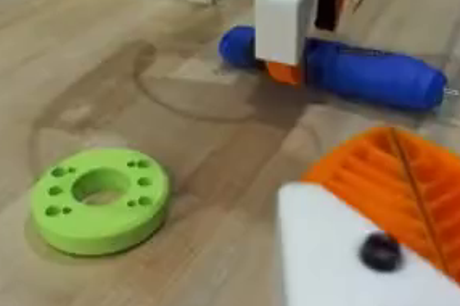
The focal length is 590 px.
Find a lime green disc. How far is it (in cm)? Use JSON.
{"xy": [100, 194], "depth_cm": 40.6}
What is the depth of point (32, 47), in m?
0.587
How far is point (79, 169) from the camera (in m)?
0.402
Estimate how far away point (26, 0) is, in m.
0.683
